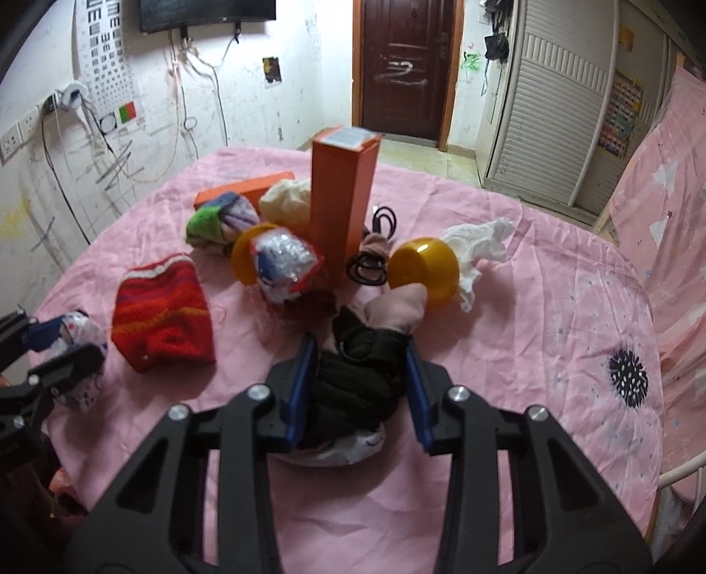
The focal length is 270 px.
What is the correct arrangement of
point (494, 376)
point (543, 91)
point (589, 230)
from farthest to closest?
1. point (589, 230)
2. point (543, 91)
3. point (494, 376)

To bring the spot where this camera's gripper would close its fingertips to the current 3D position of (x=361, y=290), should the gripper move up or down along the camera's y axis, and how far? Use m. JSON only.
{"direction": "up", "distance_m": 0.029}

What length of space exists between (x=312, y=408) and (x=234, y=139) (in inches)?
63.26

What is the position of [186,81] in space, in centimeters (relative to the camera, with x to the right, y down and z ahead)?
(-76.5, -88.0, 78.4)

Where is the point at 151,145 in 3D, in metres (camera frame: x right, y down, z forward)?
(-0.840, -0.541, 0.767)

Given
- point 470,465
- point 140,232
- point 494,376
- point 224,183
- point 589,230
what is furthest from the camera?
point 589,230

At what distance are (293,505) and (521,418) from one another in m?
0.099

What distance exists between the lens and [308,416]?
89 millimetres

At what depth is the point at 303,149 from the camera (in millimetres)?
2144

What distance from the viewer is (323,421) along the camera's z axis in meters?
0.089

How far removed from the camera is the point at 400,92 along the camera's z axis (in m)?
2.031

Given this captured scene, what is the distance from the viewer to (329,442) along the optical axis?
0.294 feet

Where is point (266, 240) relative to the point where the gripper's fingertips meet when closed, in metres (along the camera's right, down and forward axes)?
(-0.047, -0.056, 0.002)

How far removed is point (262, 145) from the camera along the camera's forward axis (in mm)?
1564

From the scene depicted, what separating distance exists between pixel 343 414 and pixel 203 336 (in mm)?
87

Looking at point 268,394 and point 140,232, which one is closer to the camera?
point 268,394

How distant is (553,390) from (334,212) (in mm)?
161

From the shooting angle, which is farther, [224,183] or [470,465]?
[224,183]

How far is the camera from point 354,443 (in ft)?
0.293

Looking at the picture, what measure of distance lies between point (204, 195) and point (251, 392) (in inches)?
7.73

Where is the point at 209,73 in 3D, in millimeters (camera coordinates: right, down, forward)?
(-721, -998, 890)

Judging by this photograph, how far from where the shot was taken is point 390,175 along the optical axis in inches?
10.15

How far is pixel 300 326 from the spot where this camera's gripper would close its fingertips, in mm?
38

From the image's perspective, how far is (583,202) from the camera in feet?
5.122

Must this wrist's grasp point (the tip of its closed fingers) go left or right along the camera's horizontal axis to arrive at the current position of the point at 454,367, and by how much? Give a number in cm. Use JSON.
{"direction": "right", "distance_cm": 5.1}

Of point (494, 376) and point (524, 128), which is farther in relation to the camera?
point (524, 128)

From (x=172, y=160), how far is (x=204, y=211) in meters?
1.139
